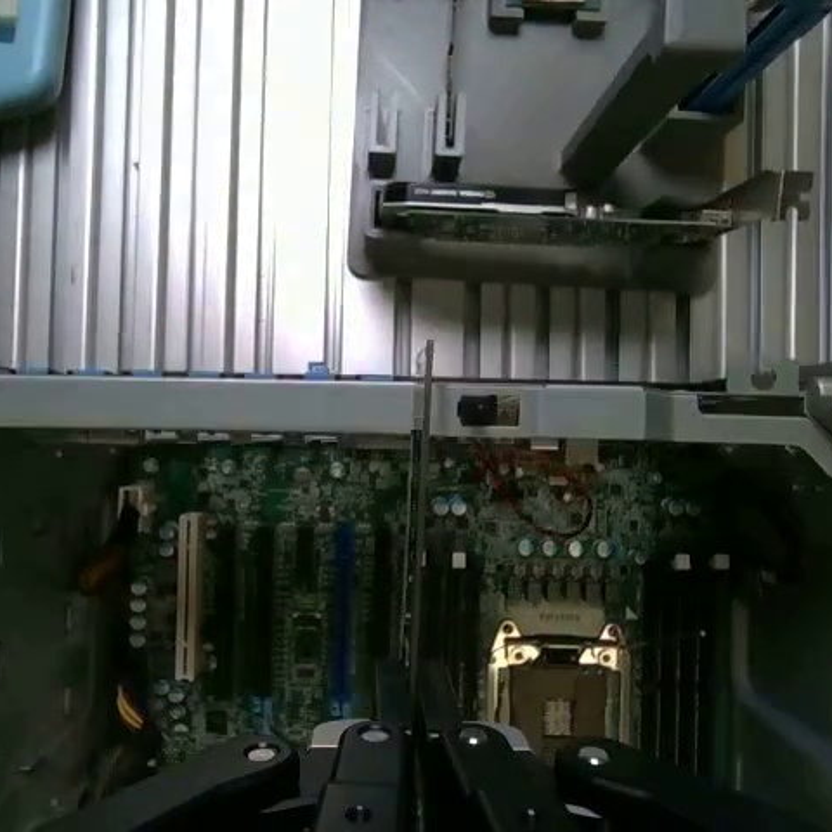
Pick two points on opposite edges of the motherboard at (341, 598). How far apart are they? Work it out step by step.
Real size ≈ 27.3 cm
Endpoints: (129, 603), (640, 593)
Apparent size = √((640 − 129)² + (603 − 593)²) = 511 px
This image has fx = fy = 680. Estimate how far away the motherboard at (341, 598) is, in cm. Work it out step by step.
Depth = focal length × real size / apparent size = 680 × 27.3 / 511 = 36.3 cm
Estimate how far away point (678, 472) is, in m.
0.367
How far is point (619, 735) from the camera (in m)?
0.364
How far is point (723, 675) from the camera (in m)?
0.362
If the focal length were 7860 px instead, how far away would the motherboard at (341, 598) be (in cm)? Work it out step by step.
Depth = focal length × real size / apparent size = 7860 × 27.3 / 511 = 419.9 cm
